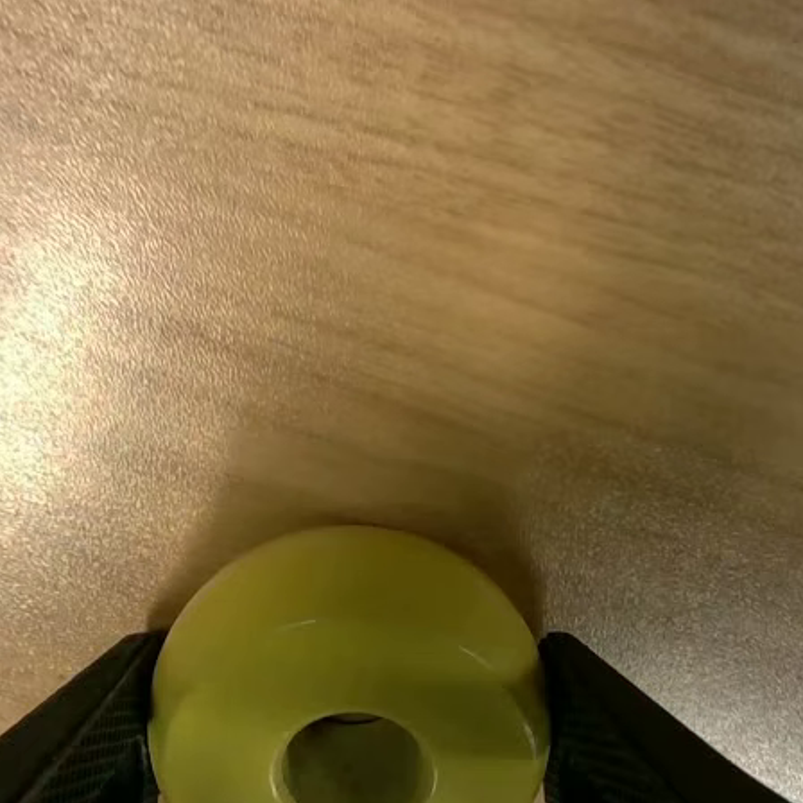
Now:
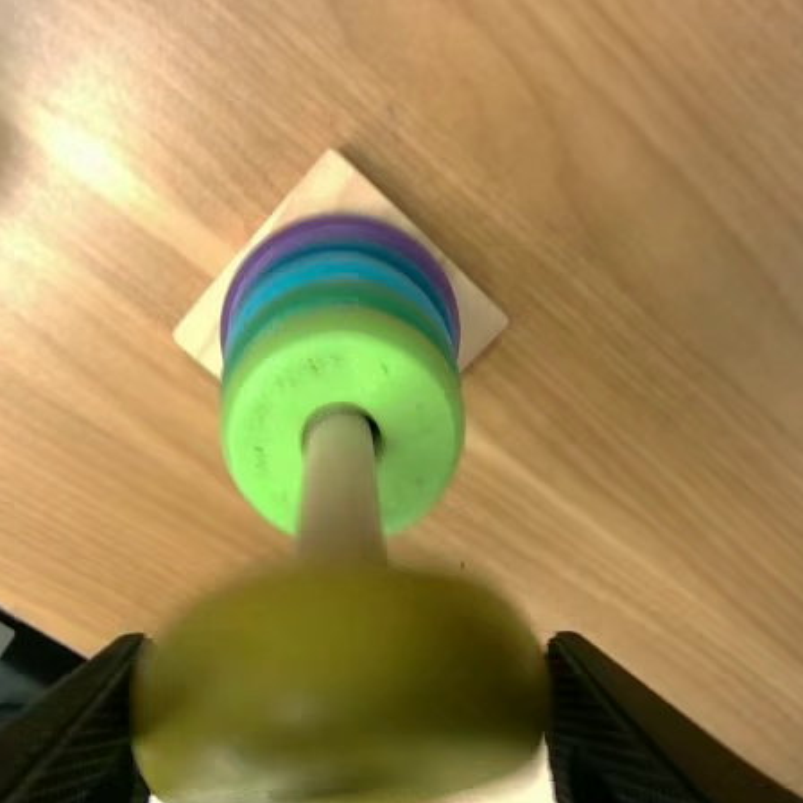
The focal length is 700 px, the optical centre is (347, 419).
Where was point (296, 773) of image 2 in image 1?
moved
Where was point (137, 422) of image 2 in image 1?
out of view
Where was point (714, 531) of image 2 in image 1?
out of view
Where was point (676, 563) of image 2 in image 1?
out of view
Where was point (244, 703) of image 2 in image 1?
moved
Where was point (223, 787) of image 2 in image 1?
moved
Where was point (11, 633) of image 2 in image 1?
out of view
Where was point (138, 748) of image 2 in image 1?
on the gripper
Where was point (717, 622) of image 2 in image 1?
out of view
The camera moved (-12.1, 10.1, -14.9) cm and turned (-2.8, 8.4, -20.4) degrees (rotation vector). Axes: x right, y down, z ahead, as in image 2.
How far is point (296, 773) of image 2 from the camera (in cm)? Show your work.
Match in image 1: it moved, so can't triangulate
Estimated depth ≈ 8.0 cm
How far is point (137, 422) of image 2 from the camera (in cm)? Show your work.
Match in image 1: out of view, so can't triangulate
Estimated depth ≈ 27.1 cm
